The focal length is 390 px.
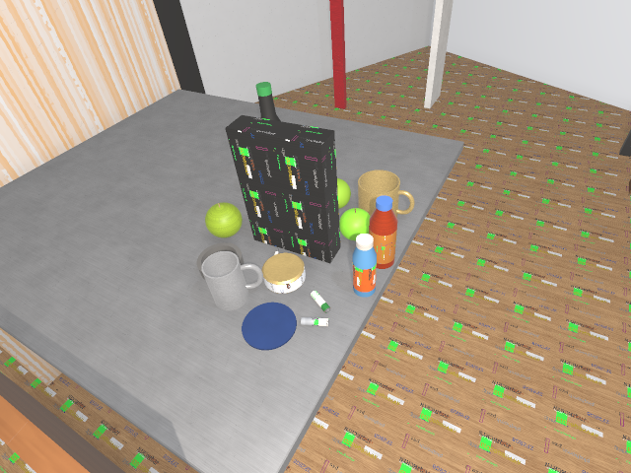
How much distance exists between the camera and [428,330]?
59.46 inches

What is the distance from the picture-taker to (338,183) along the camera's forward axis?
0.91 meters

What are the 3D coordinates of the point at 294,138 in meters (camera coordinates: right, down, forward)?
(-0.035, -0.163, 0.649)

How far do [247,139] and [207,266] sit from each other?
0.24 meters

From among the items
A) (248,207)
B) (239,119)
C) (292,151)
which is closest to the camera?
(292,151)

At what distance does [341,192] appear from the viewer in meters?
0.90

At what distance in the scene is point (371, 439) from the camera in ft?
4.07

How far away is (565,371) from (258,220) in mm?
1220

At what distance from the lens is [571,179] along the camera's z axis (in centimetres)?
211.5

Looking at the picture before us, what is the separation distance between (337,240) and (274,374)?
0.994 ft

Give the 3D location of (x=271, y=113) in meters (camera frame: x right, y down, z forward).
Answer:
(-0.090, -0.252, 0.802)

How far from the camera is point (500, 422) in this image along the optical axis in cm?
124.6

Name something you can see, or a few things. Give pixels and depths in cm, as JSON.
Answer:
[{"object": "mug", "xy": [381, 185], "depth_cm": 91.4}, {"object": "box", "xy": [288, 184], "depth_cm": 71.9}, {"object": "coaster", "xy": [269, 326], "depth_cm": 71.0}, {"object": "bottle", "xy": [364, 266], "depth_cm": 68.6}]

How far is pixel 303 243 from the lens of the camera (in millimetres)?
814

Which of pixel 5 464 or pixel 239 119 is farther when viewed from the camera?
pixel 5 464

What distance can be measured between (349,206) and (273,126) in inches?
12.97

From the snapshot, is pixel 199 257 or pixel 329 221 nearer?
pixel 329 221

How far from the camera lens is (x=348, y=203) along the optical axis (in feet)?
3.15
